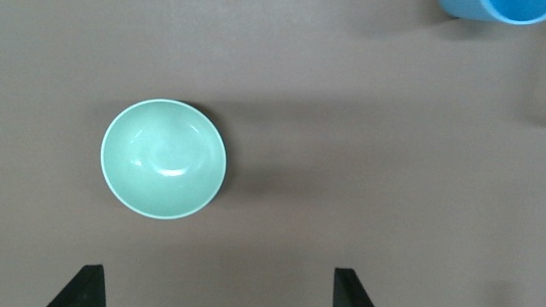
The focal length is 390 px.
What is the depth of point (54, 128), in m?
0.470
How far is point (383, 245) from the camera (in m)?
0.493
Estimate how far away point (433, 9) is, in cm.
42.8
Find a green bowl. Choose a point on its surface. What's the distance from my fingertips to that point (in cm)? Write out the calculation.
Where the fingertips would meet: at (222, 276), depth ~ 16.4 cm
Green bowl: at (161, 150), depth ~ 46.5 cm
Forward = object depth - fingertip depth = 46.5 - 16.4 = 30.1 cm
Right of the fingertips ~ -9.3 cm
Down from the fingertips ~ -4.1 cm
Total distance = sqrt(forward**2 + right**2 + down**2) = sqrt(30.1**2 + (-9.3)**2 + (-4.1)**2) = 31.8 cm
